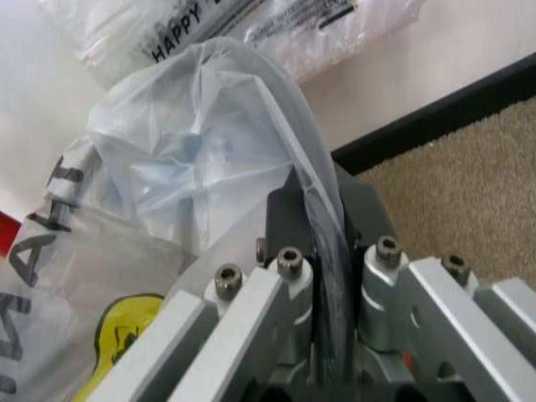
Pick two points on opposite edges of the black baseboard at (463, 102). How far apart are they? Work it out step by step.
True span: about 4.5 cm
Edges: (458, 91), (473, 121)
Span in the image = sqrt((473 - 458)^2 + (121 - 91)^2) = 34 px
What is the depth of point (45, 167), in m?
0.604
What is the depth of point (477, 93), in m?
0.394
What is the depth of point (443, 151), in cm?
43.4
